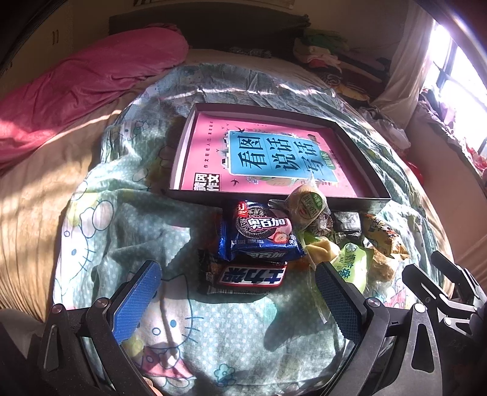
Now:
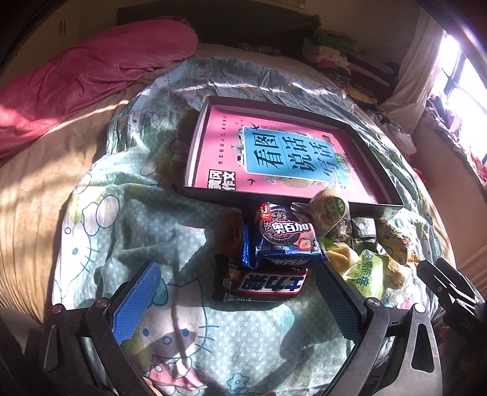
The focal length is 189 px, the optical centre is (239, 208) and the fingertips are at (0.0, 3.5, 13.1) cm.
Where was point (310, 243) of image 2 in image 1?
[286, 236]
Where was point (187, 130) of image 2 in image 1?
[175, 137]
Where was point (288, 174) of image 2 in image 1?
[271, 173]
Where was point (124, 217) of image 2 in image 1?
[117, 220]
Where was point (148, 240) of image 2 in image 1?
[138, 240]
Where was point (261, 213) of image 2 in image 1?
[238, 211]
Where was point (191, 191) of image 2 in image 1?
[176, 194]
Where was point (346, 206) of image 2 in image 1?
[323, 200]
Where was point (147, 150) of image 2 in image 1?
[139, 157]
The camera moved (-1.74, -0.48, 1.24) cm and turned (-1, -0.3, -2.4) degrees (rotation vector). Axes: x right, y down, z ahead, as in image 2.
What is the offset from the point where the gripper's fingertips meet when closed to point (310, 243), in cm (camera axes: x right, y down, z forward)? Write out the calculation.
Match in image 1: (286, 236)
Lens distortion: too large to triangulate
Depth ≈ 14.0 cm
Right of the camera ≈ 5.6 cm
Down from the camera ≈ 2.7 cm
Offset = (right, down, depth) − fingertips = (5.6, 2.7, 14.0) − (0.0, 3.5, 13.1) = (5.6, -0.8, 0.9) cm
If I closed now, would that point be between the fingertips? no
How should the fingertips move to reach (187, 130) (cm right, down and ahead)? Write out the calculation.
Match in image 1: (175, 137)
Lens distortion: small
Corrected for the turn = (175, 137) rotated by (1, 0.3, 2.4) degrees = (179, 131)
Disparity in x = 179 − 187 = -8 px, too small to triangulate
Depth ≈ 25.9 cm
Right of the camera ≈ -7.9 cm
Down from the camera ≈ -11.8 cm
Offset = (right, down, depth) − fingertips = (-7.9, -11.8, 25.9) − (0.0, 3.5, 13.1) = (-7.9, -15.3, 12.8) cm
If I closed now, would that point be between the fingertips? no
